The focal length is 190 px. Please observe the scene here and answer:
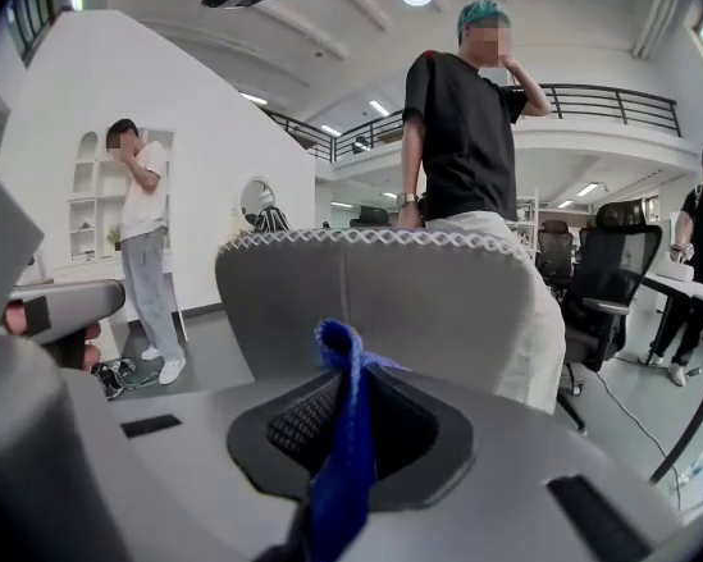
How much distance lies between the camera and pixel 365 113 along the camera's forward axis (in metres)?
5.649

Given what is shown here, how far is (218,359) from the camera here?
3.985 ft

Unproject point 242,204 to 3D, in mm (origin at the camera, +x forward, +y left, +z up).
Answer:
(2062, 1316, 908)

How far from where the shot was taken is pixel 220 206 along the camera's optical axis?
6.136 feet

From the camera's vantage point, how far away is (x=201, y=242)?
177.9 cm

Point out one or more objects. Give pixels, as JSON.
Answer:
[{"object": "blue cloth", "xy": [338, 458]}]

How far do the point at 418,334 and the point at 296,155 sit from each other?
3.145 meters

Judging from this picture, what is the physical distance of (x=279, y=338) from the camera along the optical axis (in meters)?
0.198

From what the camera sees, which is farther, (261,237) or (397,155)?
(397,155)

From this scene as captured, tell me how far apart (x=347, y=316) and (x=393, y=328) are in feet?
0.127

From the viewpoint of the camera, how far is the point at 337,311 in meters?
0.159

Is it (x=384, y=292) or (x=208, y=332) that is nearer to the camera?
(x=384, y=292)

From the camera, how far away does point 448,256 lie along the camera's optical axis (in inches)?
4.63

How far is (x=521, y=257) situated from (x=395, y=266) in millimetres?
92

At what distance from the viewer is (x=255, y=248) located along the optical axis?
15.8 centimetres

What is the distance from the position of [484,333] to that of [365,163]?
4.941m

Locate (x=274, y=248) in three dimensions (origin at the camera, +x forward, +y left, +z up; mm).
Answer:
(153, 63, 26)

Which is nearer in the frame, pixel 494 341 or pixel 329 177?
pixel 494 341
